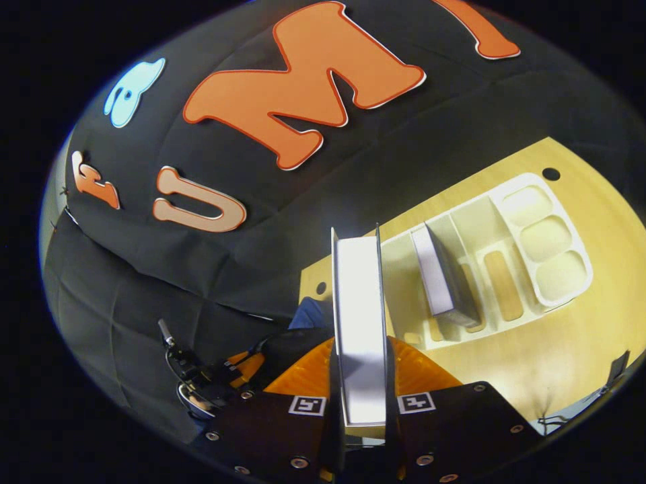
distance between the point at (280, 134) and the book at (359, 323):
39 centimetres
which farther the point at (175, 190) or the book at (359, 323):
The point at (175, 190)
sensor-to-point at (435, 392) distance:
6 centimetres
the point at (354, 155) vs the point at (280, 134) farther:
The point at (354, 155)
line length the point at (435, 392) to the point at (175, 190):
62 centimetres
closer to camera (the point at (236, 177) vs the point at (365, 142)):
The point at (365, 142)
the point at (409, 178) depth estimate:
51 centimetres
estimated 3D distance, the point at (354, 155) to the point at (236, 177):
28 centimetres
